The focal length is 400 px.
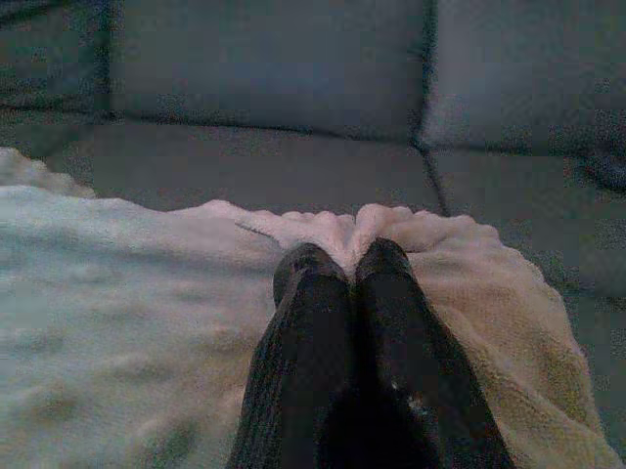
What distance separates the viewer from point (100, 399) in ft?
0.24

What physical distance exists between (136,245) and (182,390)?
4.7 centimetres

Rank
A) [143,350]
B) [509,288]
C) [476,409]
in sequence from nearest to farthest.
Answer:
[476,409], [143,350], [509,288]

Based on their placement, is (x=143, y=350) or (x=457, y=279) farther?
(x=457, y=279)

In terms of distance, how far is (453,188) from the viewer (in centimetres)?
52.5

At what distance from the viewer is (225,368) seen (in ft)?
0.26

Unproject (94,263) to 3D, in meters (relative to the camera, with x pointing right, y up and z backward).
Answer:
(-0.057, -0.009, -0.103)

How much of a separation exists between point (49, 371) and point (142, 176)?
1.559 feet

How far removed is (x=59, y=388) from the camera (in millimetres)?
74

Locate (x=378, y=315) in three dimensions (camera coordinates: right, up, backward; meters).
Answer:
(0.011, -0.014, -0.067)

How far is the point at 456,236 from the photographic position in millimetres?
135

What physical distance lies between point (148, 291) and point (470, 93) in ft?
2.10

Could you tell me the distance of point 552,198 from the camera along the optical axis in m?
0.51

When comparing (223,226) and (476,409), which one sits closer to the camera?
(476,409)

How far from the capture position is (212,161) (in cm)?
54.3

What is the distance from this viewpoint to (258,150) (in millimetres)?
573

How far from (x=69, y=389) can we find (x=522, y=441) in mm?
84

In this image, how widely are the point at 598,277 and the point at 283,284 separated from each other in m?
0.44

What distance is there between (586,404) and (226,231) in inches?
3.77

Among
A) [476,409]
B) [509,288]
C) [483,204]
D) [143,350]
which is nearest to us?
[476,409]

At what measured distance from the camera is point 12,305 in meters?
0.09

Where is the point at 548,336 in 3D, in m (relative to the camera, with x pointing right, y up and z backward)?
(0.055, -0.025, -0.092)

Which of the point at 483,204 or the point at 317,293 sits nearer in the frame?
the point at 317,293
